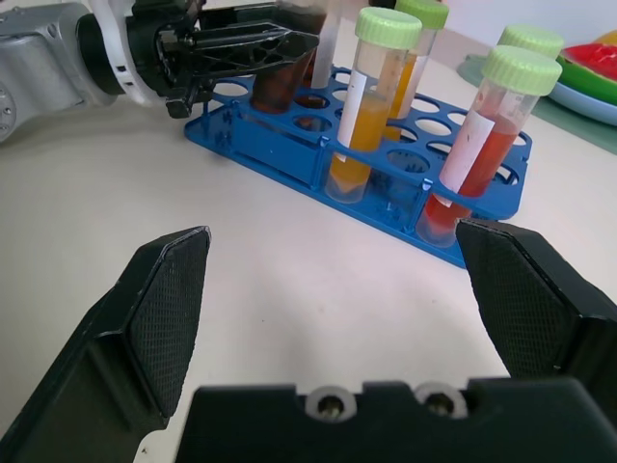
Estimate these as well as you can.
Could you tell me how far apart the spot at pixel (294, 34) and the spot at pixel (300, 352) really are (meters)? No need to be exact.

about 0.17 m

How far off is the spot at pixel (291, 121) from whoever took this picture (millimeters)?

about 248 mm

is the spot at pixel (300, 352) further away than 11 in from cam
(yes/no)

no

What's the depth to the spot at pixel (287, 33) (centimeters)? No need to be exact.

about 21 cm

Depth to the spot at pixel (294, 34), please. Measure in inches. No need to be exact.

about 8 in

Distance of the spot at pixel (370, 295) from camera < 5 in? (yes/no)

no

